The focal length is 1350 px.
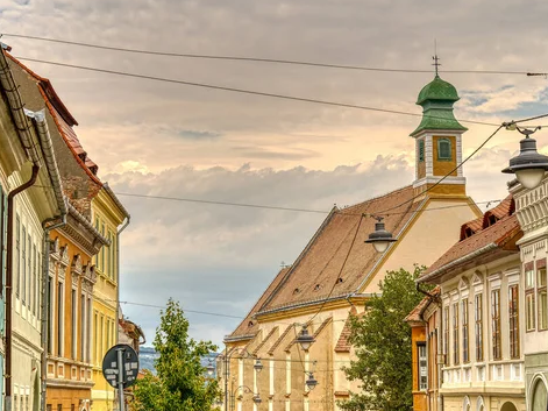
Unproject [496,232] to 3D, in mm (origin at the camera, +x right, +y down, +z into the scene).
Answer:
(5735, 691, 34768)

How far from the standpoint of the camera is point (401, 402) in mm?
48756

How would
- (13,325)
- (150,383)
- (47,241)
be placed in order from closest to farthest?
(13,325) < (47,241) < (150,383)

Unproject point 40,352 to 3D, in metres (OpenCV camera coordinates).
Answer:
(-4.69, 2.94, 27.04)

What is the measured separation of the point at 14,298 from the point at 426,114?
2352 inches

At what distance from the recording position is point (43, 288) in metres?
27.6

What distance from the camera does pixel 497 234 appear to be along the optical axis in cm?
3392

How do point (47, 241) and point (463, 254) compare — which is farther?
point (463, 254)

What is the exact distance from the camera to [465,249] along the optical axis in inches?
1478

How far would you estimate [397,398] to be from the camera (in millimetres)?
48882

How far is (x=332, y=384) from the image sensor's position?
2986 inches

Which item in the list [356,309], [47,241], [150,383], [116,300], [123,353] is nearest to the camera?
[123,353]

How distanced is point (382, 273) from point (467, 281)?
134 ft

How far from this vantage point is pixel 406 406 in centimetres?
4901

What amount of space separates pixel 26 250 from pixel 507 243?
1230cm

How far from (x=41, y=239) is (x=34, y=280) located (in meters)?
2.06

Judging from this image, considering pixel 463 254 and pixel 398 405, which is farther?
pixel 398 405

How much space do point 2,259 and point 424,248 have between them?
195 ft

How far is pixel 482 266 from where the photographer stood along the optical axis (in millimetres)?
34954

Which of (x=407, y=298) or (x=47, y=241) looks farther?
(x=407, y=298)

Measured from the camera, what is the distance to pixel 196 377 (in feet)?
115

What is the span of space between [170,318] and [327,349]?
41879mm

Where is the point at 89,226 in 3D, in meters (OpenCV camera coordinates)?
(-4.57, 0.52, 33.29)
